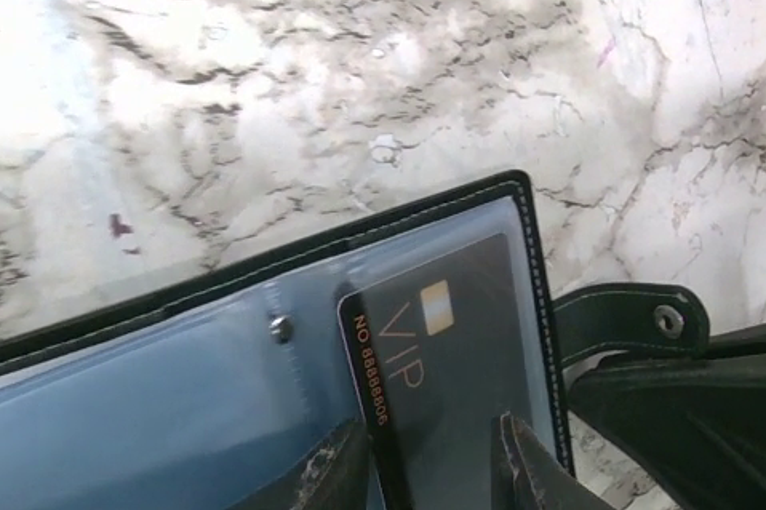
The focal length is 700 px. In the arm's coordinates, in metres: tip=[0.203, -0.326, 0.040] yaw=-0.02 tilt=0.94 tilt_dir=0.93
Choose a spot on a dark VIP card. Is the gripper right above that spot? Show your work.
Dark VIP card: at (429, 322)
Spot straight below the gripper: (396, 419)
Error right in the picture ≈ 0.010 m
Error up in the picture ≈ 0.022 m
Picture right, in the arm's axes = (cos(yaw), sin(yaw)) = (cos(-0.02), sin(-0.02)) = (1.000, -0.020)
Picture up, in the arm's axes = (-sin(yaw), cos(yaw)) = (0.020, 1.000)
Move = error right × picture right + error up × picture up = 0.010 × (1.000, -0.020) + 0.022 × (0.020, 1.000) = (0.010, 0.022) m
Target = tip + move = (0.203, -0.326) + (0.010, 0.022) = (0.213, -0.304) m
Distance to move = √(0.010² + 0.022²) = 0.024 m
Lined up (within 0.02 m)? 0.024 ≥ 0.02, so no
